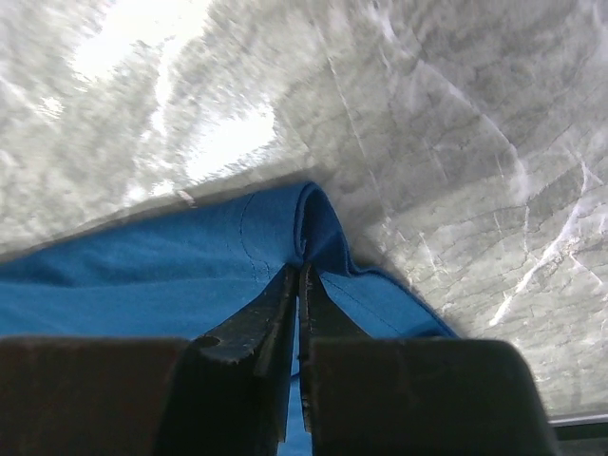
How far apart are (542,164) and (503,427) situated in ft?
0.37

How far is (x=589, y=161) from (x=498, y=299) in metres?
0.08

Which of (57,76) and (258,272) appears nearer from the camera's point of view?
(57,76)

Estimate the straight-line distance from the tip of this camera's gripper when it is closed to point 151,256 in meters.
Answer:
0.07

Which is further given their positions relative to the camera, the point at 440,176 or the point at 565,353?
the point at 565,353

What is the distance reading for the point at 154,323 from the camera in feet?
0.69

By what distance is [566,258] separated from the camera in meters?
0.15

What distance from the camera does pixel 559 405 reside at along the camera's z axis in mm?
247

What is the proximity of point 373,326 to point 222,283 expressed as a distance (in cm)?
7.8

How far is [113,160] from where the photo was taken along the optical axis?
0.13m

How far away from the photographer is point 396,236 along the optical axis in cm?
14.8

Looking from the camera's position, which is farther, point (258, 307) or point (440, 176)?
point (440, 176)

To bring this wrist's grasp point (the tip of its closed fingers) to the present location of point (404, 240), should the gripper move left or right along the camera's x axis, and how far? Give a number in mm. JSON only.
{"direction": "right", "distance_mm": 42}

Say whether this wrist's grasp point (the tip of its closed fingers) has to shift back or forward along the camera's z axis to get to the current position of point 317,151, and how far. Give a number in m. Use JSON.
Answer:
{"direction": "back", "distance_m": 0.026}

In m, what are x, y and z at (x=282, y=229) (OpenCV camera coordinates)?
(-0.011, 0.001, 0.141)

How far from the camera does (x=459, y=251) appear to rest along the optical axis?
0.496 feet

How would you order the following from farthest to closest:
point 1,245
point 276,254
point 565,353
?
point 565,353 → point 1,245 → point 276,254

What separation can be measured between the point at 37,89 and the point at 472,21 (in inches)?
5.06

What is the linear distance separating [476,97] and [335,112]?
40mm

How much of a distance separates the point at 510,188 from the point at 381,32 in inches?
2.75

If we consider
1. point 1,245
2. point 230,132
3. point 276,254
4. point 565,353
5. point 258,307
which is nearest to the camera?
point 258,307

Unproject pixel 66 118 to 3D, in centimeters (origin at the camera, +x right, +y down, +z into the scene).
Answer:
(-8.1, -3.6, 12.2)

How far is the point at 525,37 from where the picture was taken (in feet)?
0.31

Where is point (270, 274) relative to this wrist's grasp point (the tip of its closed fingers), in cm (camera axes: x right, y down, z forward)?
(-1.3, 0.2, 1.4)

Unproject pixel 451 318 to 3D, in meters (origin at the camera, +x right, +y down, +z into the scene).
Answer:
(0.070, 0.046, 0.186)

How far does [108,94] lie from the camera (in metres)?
0.12

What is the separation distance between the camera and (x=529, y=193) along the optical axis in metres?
0.13
